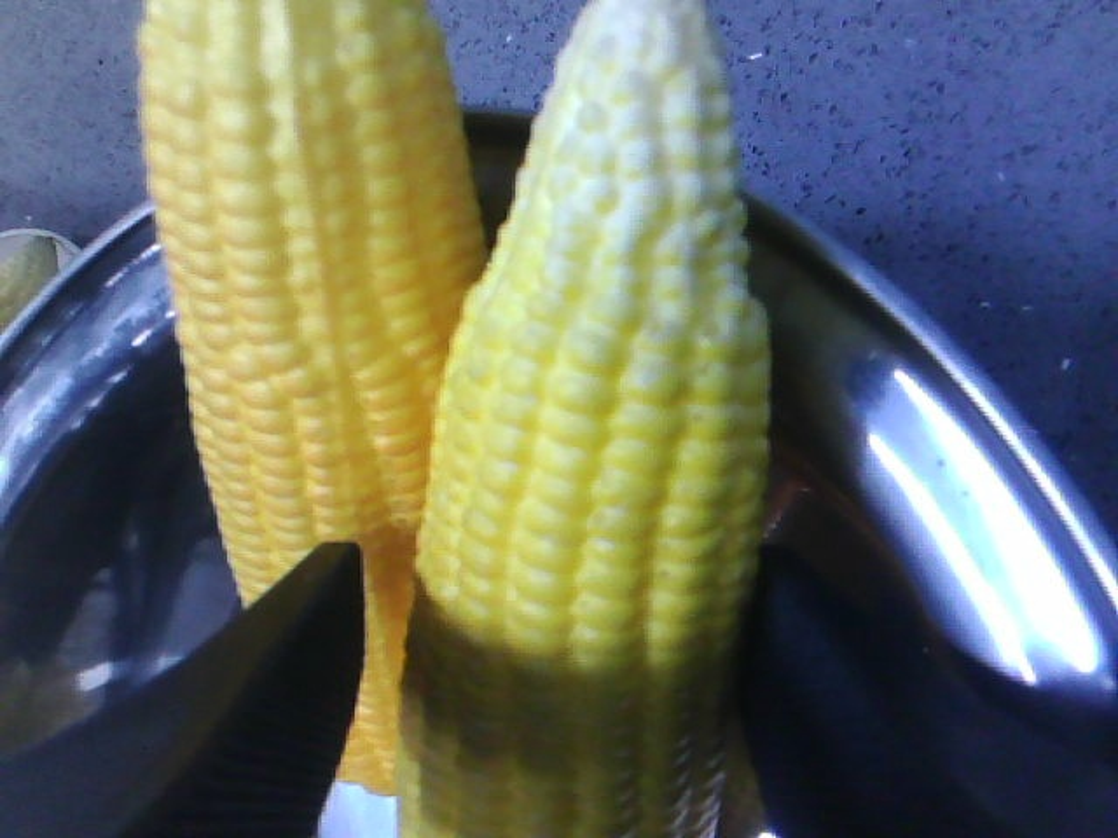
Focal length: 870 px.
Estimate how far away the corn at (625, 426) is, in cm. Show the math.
Real size ≈ 4.1 cm
Endpoints: (439, 406), (765, 442)
Size in pixels = √((765 − 439)² + (442 − 406)²) = 328 px
Depth = focal length × real size ÷ size in pixels = 870 × 4.1 ÷ 328 = 10.9 cm
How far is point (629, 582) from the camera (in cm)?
10.5
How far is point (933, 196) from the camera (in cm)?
24.7
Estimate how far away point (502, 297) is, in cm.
10.3
